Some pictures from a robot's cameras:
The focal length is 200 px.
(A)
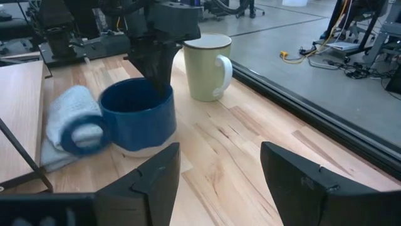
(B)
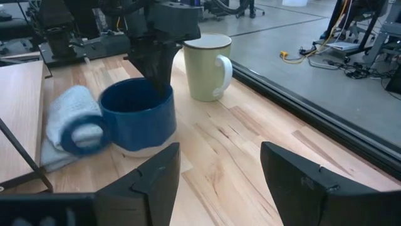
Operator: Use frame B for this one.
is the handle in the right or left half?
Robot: Left
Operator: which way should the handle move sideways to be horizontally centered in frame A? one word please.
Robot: Right
